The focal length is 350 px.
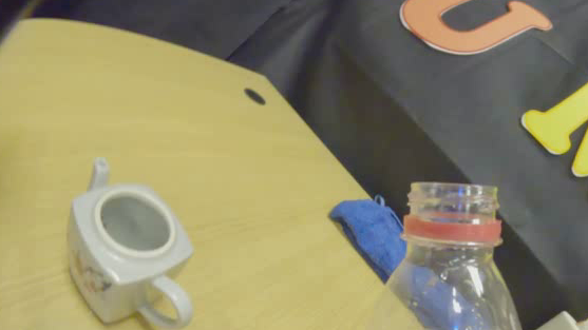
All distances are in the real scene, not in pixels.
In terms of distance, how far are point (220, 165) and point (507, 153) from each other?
1.702ft

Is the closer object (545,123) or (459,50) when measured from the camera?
(545,123)

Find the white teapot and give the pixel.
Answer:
(125, 250)

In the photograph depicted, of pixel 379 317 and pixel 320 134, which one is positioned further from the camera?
pixel 320 134

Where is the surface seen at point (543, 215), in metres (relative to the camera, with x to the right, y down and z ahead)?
(0.454, 0.092, 0.492)

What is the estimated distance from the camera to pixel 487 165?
0.58 metres

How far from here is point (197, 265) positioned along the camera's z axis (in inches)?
11.21

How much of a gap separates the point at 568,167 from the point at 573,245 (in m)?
0.18

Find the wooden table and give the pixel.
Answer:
(82, 95)

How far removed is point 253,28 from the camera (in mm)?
1051

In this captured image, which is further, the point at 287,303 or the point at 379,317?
the point at 287,303

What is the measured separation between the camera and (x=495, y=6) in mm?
693

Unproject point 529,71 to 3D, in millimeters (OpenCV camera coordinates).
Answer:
(474, -269, 592)

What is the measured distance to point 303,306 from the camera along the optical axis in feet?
1.01

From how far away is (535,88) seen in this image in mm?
572

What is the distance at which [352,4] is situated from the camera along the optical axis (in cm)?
91.1

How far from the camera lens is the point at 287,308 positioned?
29.5 centimetres

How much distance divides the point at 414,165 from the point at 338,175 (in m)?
0.16
